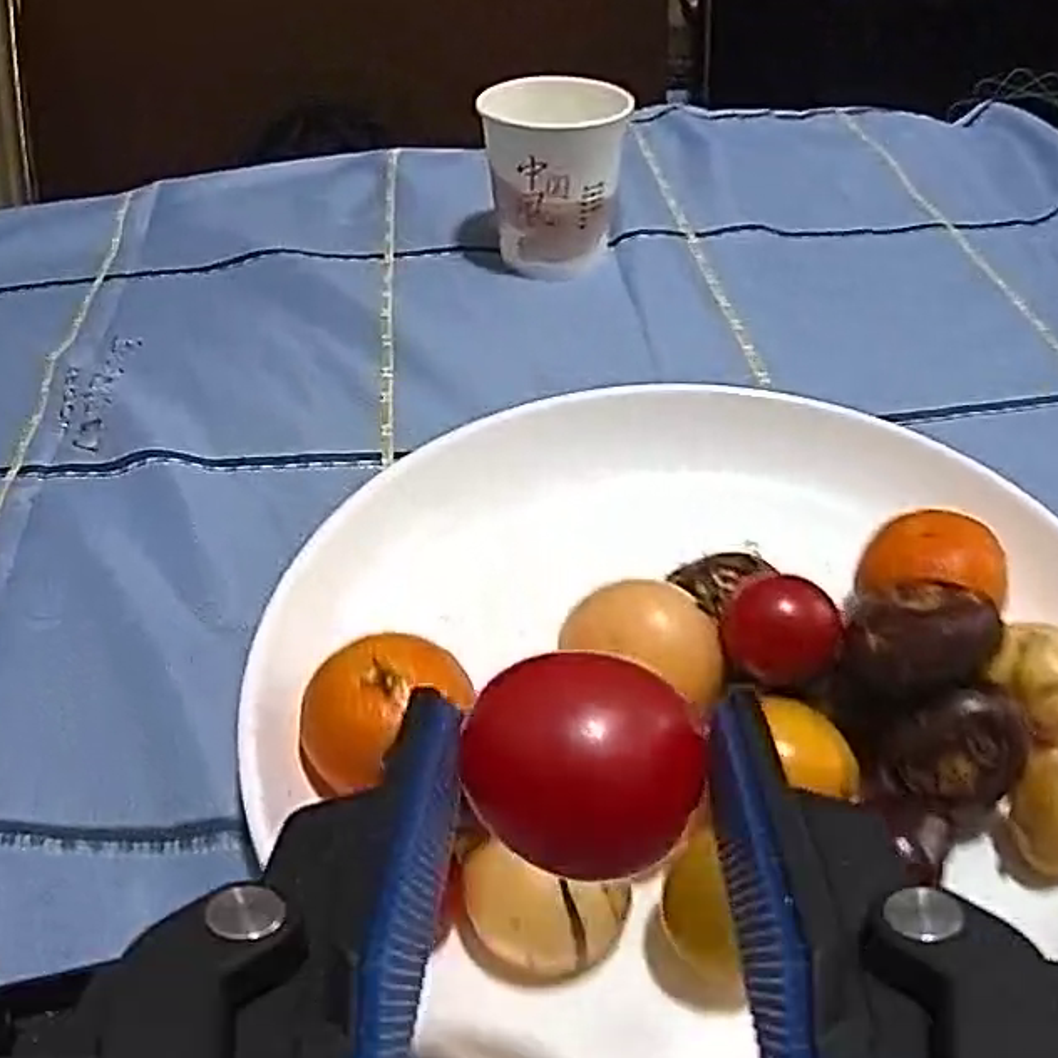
how wide would u say the paper cup at pixel (553, 131) is
(in m) Tell me briefly.
=> 0.058 m wide.
Hey, which is nearer the camera, the white plate at pixel (496, 523) or the paper cup at pixel (553, 131)? Answer in a sentence.
=> Pretty sure it's the white plate.
